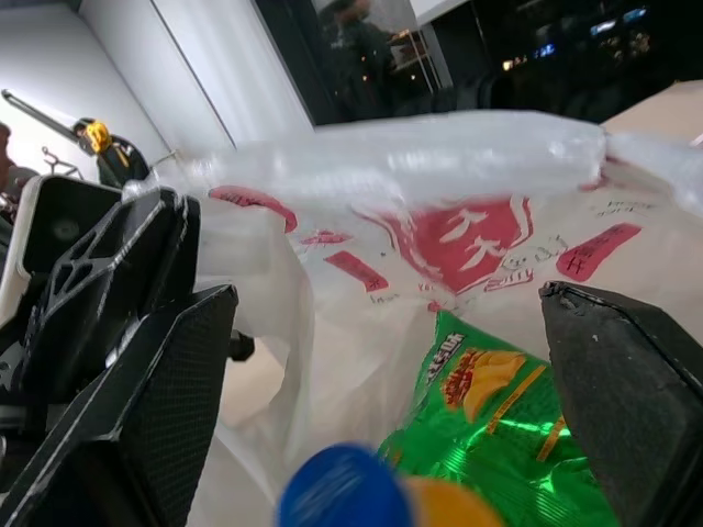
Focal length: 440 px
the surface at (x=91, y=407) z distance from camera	0.059 meters
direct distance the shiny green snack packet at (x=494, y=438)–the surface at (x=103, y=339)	0.129 meters
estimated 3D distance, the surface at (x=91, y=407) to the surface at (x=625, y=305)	0.085 meters
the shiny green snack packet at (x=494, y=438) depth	0.152 meters
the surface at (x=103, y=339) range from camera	0.096 meters
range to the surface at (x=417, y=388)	0.202 meters
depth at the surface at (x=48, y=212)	0.150 meters
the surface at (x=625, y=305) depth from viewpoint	0.073 meters
